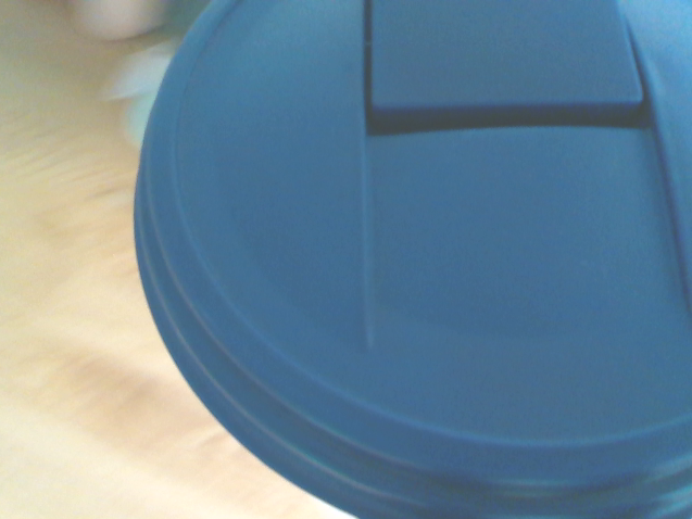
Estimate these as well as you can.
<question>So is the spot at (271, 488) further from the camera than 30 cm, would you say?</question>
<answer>Yep.</answer>
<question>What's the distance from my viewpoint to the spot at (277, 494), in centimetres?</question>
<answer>42.9 cm.</answer>
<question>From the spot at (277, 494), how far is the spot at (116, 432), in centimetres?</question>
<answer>11.1 cm.</answer>
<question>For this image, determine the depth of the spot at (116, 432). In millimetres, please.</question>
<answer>432 mm.</answer>
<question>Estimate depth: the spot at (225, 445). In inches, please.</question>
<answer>17.2 in.</answer>
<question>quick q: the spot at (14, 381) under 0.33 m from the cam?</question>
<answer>Nope.</answer>
